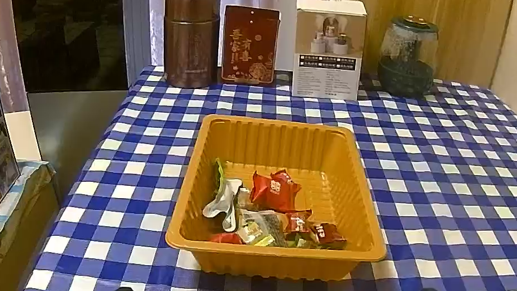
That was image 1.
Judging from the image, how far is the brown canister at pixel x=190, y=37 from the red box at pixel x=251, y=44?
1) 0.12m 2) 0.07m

1

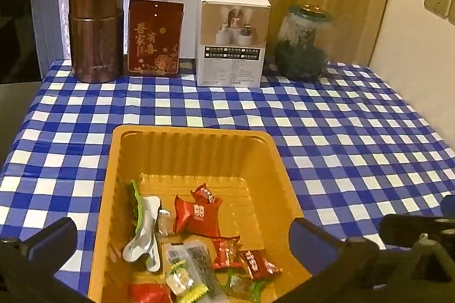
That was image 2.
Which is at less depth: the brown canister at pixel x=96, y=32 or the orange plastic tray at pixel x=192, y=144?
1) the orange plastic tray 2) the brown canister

1

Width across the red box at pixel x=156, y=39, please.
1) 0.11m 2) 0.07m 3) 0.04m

1

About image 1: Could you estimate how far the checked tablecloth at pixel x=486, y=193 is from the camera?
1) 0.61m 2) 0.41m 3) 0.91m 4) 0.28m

1

